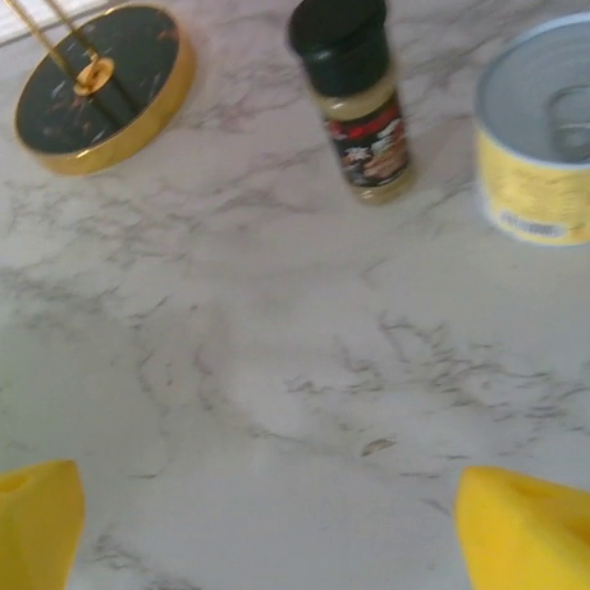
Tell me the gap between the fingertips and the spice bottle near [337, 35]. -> around 16.7 cm
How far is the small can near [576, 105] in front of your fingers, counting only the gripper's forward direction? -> around 13.5 cm
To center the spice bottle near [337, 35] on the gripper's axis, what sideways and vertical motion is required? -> right: 2.4 cm, up: 8.2 cm
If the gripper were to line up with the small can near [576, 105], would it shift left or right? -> right
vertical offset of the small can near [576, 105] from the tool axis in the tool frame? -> up: 5.8 cm
